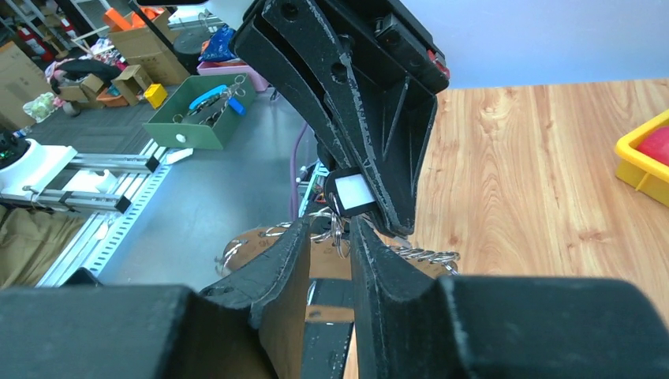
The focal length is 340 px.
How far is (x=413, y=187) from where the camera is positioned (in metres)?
0.174

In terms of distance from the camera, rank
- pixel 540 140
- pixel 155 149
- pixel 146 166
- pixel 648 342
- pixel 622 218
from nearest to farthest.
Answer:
1. pixel 648 342
2. pixel 622 218
3. pixel 540 140
4. pixel 146 166
5. pixel 155 149

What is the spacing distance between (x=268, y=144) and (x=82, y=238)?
0.412 metres

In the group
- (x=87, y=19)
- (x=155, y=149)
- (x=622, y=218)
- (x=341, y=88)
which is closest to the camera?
(x=341, y=88)

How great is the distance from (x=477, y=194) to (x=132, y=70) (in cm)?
305.0

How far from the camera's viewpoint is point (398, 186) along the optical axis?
0.545ft

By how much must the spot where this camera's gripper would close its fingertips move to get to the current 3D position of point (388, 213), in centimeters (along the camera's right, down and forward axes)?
(3.3, -0.6, 1.0)

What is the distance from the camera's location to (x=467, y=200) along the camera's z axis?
1.670 ft

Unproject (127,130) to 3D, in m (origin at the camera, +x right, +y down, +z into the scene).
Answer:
(-1.548, -0.432, 2.554)

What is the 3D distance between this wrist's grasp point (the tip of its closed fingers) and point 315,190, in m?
0.442

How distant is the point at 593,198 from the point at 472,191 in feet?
0.511

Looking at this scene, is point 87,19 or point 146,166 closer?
point 146,166

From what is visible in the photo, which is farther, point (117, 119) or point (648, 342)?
point (117, 119)

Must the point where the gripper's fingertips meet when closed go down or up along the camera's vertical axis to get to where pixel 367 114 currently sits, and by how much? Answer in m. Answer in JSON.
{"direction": "up", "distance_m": 0.054}

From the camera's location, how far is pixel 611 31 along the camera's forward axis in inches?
22.45

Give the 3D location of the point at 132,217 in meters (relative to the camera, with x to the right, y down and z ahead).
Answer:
(-0.392, 0.059, 0.666)

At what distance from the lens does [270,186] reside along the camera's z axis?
62.4 centimetres

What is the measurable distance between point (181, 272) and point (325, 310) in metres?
0.259

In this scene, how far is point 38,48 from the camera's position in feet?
12.838

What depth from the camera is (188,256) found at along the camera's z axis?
570 millimetres

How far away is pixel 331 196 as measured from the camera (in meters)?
0.166

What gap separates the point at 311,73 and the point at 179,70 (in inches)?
117.91

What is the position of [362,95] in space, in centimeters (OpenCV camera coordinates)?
(1.6, -4.6, 17.0)

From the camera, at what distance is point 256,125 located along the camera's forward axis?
0.759m

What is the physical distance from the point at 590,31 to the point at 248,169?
66.1 centimetres

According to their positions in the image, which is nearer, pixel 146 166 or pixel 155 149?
pixel 146 166

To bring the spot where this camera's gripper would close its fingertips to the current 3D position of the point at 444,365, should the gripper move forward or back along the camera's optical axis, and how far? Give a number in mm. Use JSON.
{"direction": "back", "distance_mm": 114}
